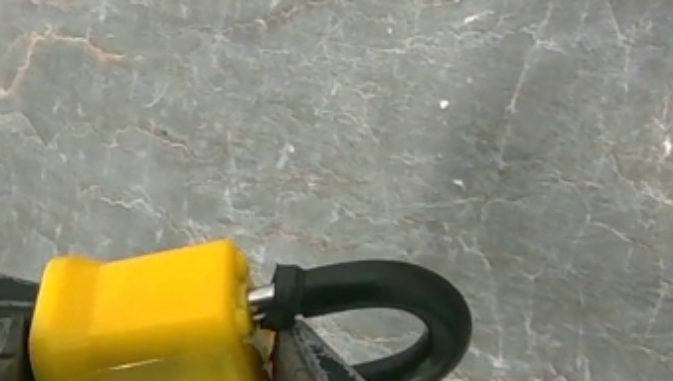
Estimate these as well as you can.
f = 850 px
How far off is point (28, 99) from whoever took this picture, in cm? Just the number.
43.5

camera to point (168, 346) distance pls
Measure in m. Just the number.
0.130

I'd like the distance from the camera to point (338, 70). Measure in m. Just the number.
0.315

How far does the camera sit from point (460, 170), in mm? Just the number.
284

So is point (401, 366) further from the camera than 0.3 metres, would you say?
no

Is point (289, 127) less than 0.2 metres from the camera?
no

